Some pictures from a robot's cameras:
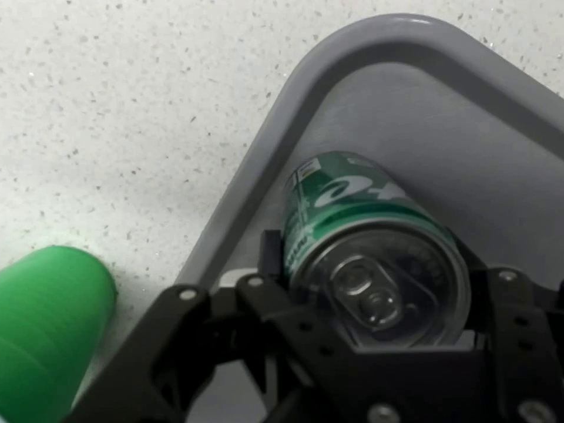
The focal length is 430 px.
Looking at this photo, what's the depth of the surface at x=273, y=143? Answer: 20 cm.
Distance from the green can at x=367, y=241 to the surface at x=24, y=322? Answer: 14 cm.
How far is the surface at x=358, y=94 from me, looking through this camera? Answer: 21 cm.
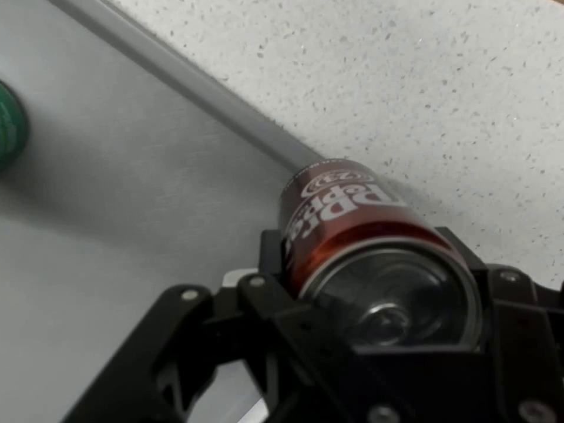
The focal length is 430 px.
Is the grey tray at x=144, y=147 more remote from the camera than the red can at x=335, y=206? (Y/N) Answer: Y.
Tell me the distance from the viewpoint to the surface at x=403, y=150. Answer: 26 cm.
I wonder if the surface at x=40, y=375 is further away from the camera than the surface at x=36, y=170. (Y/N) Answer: Y.
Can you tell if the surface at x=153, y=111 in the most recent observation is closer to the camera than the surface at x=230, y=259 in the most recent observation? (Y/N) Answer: Y.
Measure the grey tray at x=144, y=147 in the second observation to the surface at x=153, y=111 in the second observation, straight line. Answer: 2 cm.
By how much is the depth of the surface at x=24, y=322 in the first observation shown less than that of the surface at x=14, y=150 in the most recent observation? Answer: 7 cm.
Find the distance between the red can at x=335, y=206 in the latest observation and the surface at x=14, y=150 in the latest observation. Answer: 20 cm.
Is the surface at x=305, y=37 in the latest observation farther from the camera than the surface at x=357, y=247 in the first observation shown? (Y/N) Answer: Y.
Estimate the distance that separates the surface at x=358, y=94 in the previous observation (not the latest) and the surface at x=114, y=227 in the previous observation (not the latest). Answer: 15 cm.
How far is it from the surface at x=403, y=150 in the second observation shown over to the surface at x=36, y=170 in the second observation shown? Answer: 22 cm.
